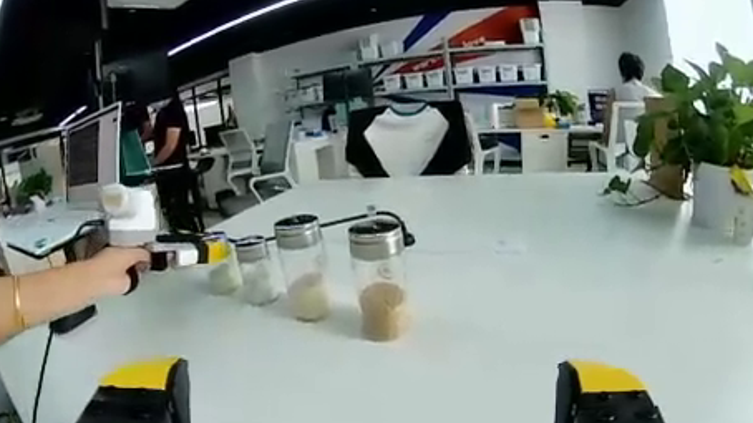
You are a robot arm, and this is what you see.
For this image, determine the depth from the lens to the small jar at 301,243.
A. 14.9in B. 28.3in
A
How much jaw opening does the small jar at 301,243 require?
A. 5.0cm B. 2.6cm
A
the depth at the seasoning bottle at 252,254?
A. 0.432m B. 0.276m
A
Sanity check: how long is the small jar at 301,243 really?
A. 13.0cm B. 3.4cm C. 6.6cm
A
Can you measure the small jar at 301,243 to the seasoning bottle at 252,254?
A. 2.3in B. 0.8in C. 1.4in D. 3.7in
D
